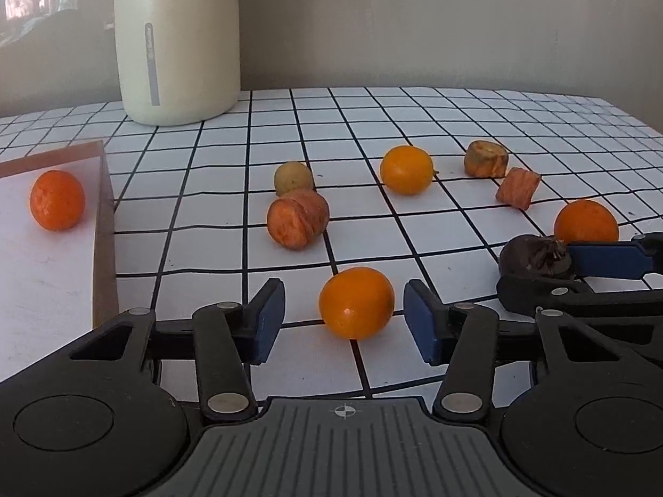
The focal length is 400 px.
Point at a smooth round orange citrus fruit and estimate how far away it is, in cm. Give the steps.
Location: (406, 166)
Opposite edges: (381, 160), (432, 179)
Size in pixels = sqrt((432 - 381)^2 + (179 - 160)^2) = 54 px
Physical size ≈ 3.6 cm
Depth = focal length * physical size / size in pixels = 400 * 3.6 / 54 = 26.7 cm
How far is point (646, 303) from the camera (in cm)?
9.9
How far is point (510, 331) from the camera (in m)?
0.090
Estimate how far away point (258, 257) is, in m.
0.211
